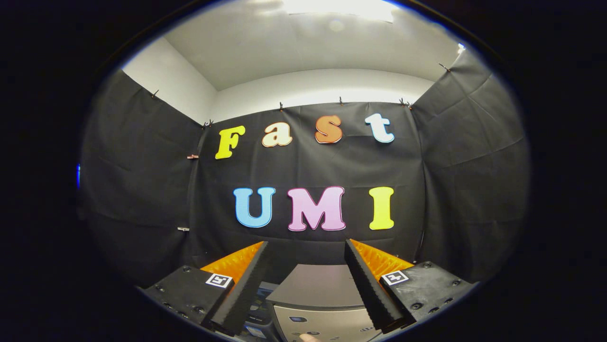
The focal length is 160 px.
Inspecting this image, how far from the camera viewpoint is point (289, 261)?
81.6cm

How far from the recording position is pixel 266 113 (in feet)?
3.938

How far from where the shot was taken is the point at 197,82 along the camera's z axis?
1.424 m

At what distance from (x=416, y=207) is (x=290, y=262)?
0.883m

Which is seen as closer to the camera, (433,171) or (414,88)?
(433,171)

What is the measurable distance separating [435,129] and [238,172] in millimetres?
1482

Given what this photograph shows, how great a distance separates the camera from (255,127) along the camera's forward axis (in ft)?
3.821

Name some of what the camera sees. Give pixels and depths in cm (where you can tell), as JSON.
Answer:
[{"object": "person", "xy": [309, 337]}, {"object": "washing machine", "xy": [317, 288], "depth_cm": 34.5}]

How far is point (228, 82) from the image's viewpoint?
185.0cm

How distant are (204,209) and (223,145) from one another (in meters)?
0.625

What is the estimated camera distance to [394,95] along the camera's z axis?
158.6cm

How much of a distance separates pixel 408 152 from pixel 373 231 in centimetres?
66.1

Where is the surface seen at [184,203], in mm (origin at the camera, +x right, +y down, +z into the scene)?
(-1001, 245, 962)

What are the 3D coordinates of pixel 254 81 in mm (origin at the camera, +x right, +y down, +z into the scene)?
(-853, -1765, 1951)

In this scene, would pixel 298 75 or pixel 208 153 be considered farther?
pixel 298 75

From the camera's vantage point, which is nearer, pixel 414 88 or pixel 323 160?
pixel 323 160

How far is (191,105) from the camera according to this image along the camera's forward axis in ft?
4.726

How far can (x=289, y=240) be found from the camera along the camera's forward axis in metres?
0.865
